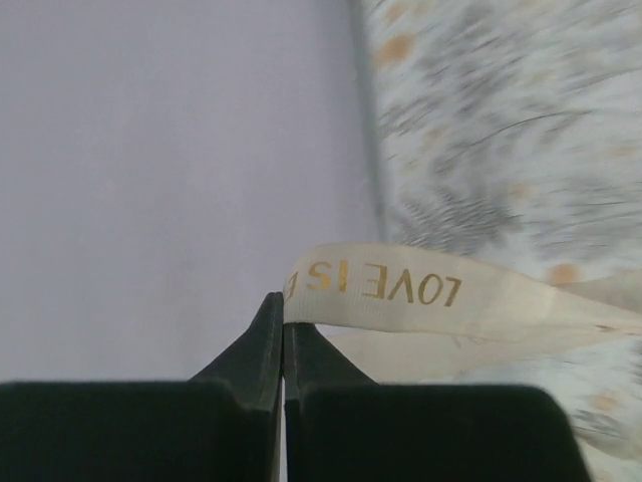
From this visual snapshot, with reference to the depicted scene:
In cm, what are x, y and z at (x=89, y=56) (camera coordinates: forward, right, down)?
(27.0, -15.0, -12.0)

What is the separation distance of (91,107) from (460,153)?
1.052 ft

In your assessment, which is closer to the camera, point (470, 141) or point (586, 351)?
point (586, 351)

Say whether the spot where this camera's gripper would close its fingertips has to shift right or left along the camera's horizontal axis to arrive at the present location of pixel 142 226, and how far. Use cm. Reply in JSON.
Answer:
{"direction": "left", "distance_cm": 11.1}

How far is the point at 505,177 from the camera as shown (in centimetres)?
39.9

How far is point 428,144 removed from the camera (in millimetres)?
441

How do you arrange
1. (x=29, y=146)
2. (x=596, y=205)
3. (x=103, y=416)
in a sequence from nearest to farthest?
(x=103, y=416)
(x=29, y=146)
(x=596, y=205)

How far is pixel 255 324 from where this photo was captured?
4.30 inches

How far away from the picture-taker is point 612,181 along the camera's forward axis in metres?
0.352

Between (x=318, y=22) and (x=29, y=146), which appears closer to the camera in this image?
(x=29, y=146)

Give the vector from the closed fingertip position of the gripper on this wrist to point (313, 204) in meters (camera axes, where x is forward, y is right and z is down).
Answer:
(0.285, 0.004, -0.057)

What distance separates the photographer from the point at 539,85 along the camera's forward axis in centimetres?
37.9

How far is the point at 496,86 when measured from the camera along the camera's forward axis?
0.401 m

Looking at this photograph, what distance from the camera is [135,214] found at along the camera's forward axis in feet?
0.938

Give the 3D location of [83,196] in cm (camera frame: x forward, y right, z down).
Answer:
(26.1, -14.9, -2.8)

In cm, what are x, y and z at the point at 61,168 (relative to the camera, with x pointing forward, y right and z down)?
(25.3, -15.9, -4.5)

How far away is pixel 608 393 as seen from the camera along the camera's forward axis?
14.16 inches

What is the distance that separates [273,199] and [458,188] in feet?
0.590

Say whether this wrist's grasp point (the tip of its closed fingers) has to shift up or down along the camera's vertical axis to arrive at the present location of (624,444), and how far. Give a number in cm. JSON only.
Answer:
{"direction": "down", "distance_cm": 14.2}

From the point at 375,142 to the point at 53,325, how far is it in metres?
0.358

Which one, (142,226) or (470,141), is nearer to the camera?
(142,226)

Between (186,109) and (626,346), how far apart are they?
390 millimetres

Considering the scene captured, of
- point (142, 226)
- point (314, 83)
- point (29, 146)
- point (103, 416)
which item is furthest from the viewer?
point (314, 83)

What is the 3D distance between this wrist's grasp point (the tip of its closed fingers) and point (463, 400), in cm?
11.7

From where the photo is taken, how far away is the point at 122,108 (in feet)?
0.931

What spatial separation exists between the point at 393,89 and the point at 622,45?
19.4 centimetres

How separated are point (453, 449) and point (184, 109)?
0.335 m
